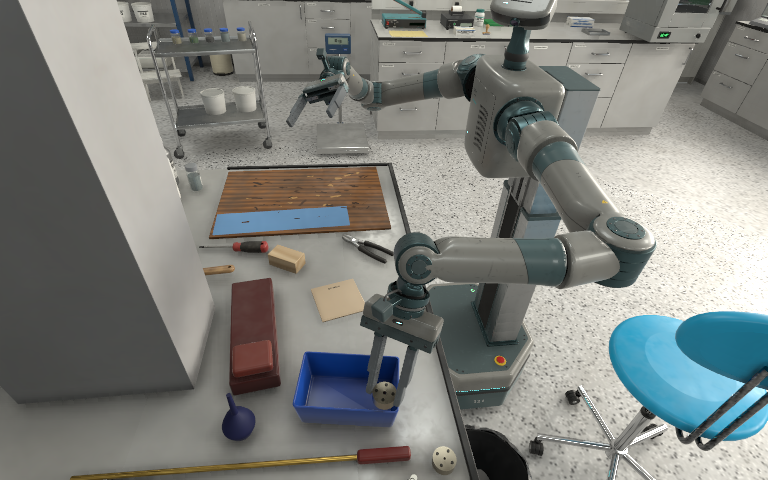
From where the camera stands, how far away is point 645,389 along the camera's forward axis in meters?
1.18

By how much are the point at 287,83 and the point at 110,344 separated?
4776 millimetres

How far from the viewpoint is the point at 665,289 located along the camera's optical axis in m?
2.46

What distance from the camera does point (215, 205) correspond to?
1397 millimetres

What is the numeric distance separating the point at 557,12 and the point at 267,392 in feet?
14.28

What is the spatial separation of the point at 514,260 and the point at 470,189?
8.869 feet

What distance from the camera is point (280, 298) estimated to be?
108.1 cm

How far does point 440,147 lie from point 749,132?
3386mm

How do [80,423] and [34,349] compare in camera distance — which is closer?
[34,349]

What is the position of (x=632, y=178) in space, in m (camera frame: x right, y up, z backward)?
(2.097, 0.519, -3.493)

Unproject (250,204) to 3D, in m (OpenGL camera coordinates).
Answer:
(-0.449, 0.120, -1.394)

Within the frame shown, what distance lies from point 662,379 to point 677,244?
6.678ft

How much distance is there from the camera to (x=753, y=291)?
2.47m

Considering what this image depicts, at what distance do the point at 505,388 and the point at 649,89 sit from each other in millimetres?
3538

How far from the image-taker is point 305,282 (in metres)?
1.13

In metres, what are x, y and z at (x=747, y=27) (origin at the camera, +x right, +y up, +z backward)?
(3.788, 2.215, -4.314)

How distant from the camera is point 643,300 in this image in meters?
2.38

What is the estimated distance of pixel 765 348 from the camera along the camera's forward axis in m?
0.86

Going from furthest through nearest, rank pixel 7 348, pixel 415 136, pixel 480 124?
pixel 415 136 → pixel 480 124 → pixel 7 348

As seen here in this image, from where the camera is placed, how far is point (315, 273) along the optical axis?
1159mm

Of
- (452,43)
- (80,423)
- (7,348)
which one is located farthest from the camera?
(452,43)

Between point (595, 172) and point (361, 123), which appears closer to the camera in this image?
point (595, 172)
